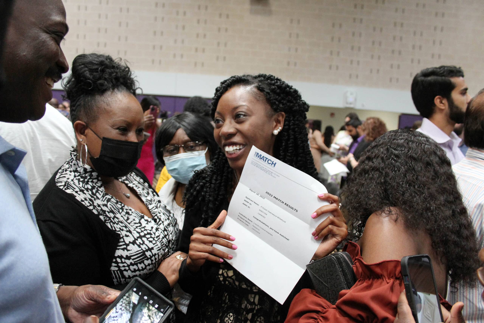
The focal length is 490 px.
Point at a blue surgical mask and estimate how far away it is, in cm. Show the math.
Pixel: (185, 164)
Endpoints: (168, 171), (205, 157)
Size in the image = √((205 - 168)² + (171 - 157)²) = 40 px
Real size ≈ 13.7 cm
Distance from the camera = focal length × real size / size in the image = 490 × 13.7 / 40 = 167.8 cm
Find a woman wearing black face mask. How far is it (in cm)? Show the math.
Pixel: (107, 189)
Endpoints: (93, 54), (116, 288)
Size in the image = √((116 - 93)² + (288 - 54)²) = 235 px
Real size ≈ 56.6 cm
Distance from the camera = focal length × real size / size in the image = 490 × 56.6 / 235 = 118.0 cm
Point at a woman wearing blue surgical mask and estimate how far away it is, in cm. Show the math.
Pixel: (182, 163)
Endpoints: (178, 318), (185, 112)
Size in the image = √((185 - 178)² + (318 - 112)²) = 206 px
Real size ≈ 73.8 cm
Distance from the camera = focal length × real size / size in the image = 490 × 73.8 / 206 = 175.5 cm
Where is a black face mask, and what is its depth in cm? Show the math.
Pixel: (116, 157)
Endpoints: (91, 163), (141, 150)
Size in the image = √((141 - 91)² + (163 - 150)²) = 52 px
Real size ≈ 12.4 cm
Distance from the camera = focal length × real size / size in the image = 490 × 12.4 / 52 = 116.8 cm
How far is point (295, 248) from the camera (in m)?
0.96
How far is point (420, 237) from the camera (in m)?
0.96
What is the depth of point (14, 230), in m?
0.65
